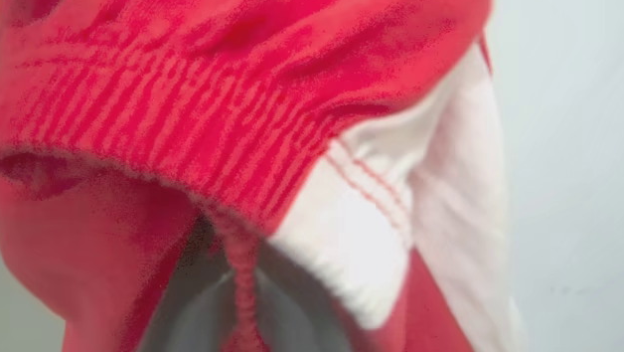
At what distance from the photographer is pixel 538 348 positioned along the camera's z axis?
619 mm

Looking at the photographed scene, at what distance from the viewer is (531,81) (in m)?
0.524

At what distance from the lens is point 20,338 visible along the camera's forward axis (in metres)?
0.668

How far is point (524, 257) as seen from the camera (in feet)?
1.934

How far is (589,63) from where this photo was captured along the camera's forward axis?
0.489 metres

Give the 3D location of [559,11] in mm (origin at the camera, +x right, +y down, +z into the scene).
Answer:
(238, -159, 488)

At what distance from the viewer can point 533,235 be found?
1.890 feet

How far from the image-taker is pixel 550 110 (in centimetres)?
52.3

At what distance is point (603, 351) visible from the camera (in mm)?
573

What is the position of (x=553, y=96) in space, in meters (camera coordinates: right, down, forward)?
(0.246, -0.081, 0.517)

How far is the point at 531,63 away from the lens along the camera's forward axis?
0.518 metres
